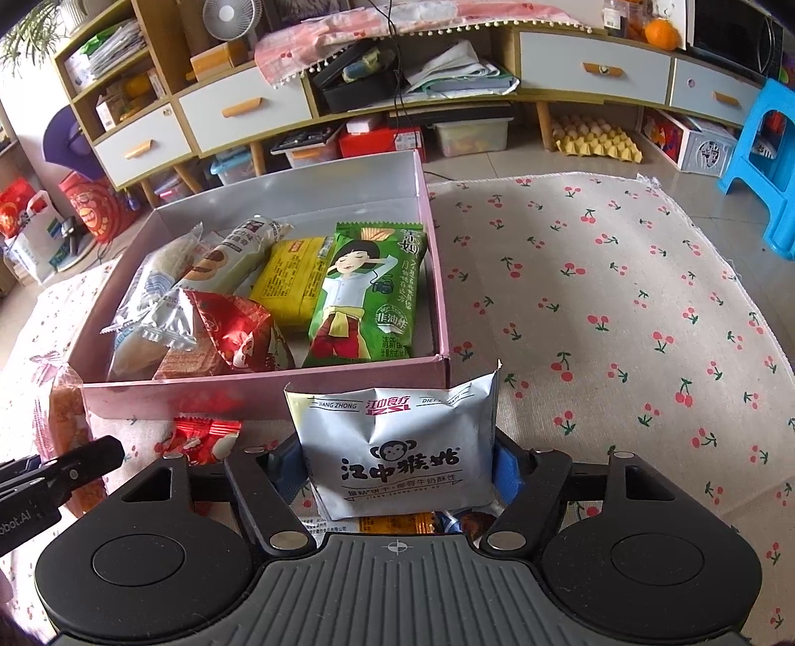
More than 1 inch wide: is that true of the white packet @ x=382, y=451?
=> Yep
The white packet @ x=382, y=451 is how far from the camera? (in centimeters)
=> 10.3 centimeters
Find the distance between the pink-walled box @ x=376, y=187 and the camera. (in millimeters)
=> 282 millimeters
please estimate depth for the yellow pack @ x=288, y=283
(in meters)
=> 0.213 meters
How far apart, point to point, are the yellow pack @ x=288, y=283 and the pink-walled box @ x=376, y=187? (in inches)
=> 4.9 inches
